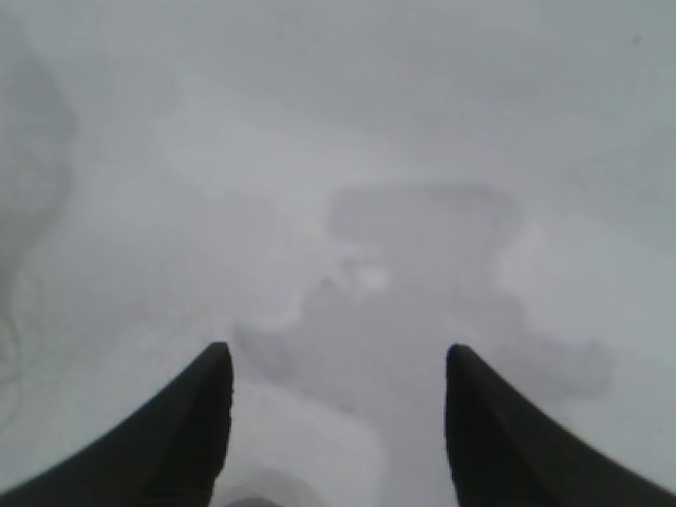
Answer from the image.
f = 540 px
Q1. Checking: how far is the spot at (206, 344) from my camera right now (centimeters)?
A1. 25.6 centimetres

Q2. Give an estimate of the distance between the spot at (435, 129) and the spot at (206, 344). I need it in centimeters.
A2. 14.7 centimetres

Q3. Work out how far the spot at (237, 404) is from the camera's viewpoint. I need it in centimeters.
A3. 25.3 centimetres

Q4. What depth does the camera see the spot at (400, 377) at (centimeters)?
A4. 24.3 centimetres

